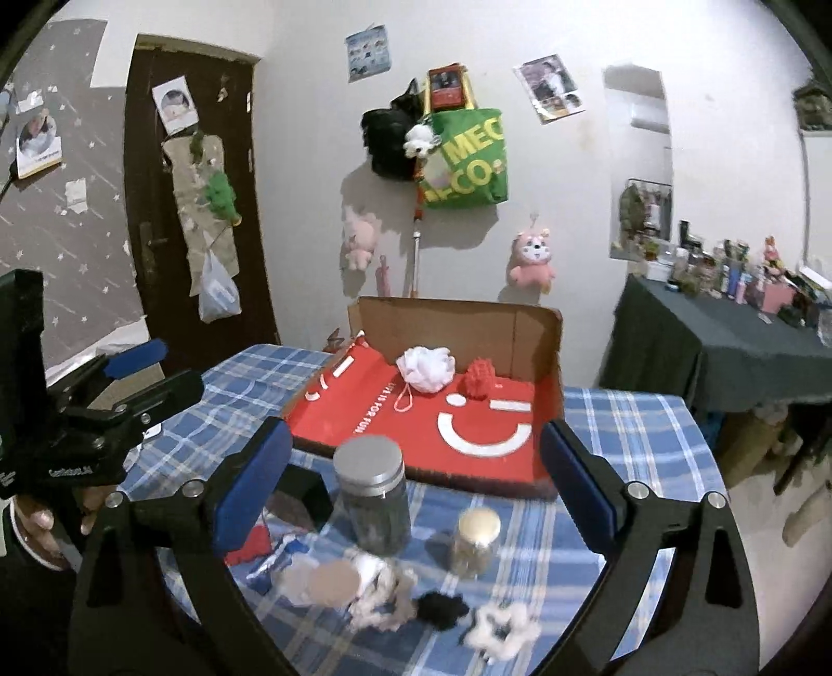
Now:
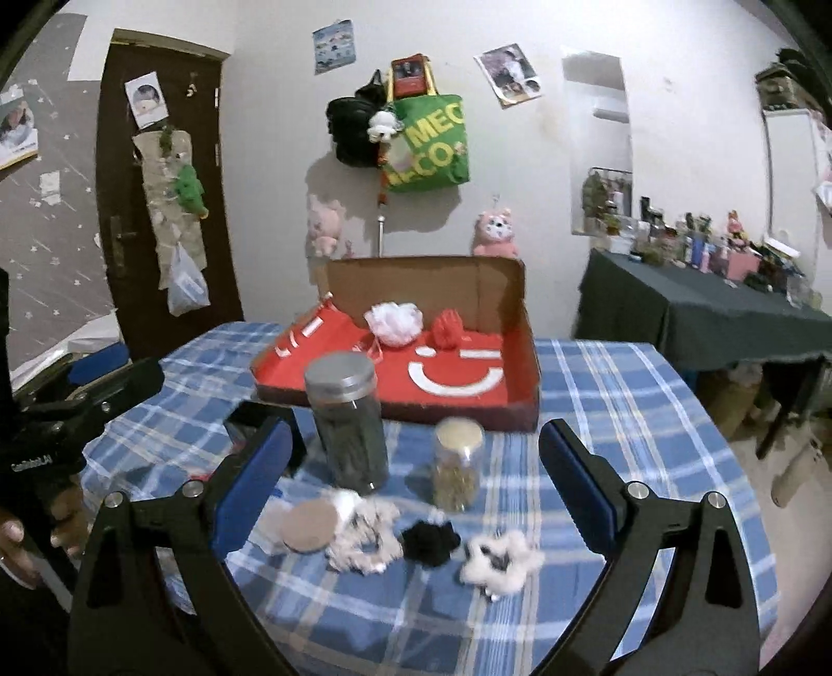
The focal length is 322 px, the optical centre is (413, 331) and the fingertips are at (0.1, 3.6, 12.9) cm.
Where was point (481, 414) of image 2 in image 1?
[505, 487]
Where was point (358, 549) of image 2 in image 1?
[376, 611]
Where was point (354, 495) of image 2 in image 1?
[376, 560]
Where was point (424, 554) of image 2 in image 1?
[435, 617]
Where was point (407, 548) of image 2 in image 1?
[420, 612]
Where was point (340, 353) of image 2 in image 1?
[370, 432]
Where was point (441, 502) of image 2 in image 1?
[457, 570]
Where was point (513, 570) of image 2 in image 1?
[511, 640]
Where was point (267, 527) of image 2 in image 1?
[294, 581]
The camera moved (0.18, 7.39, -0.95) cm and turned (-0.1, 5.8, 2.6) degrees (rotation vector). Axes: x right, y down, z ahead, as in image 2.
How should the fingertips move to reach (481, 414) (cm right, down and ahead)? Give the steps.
Same point in image 1: (505, 487)
Lens distortion: too large to triangulate
Estimated depth: about 32.4 cm
Right of the camera: about 7.2 cm
Down from the camera: about 8.7 cm
Offset = (right, down, depth) - fingertips = (7.2, 8.7, 32.4) - (0.1, 3.6, 12.9) = (7.1, 5.1, 19.5) cm
If I closed now, would that point be between the fingertips? no
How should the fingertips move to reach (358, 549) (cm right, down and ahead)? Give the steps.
Same point in image 1: (376, 611)
Lens distortion: too large to triangulate
Estimated depth: about 20.3 cm
Right of the camera: about -4.2 cm
Down from the camera: about 16.8 cm
Offset = (right, down, depth) - fingertips = (-4.2, 16.8, 20.3) - (0.1, 3.6, 12.9) = (-4.3, 13.2, 7.4) cm
If I closed now, would that point be between the fingertips? no
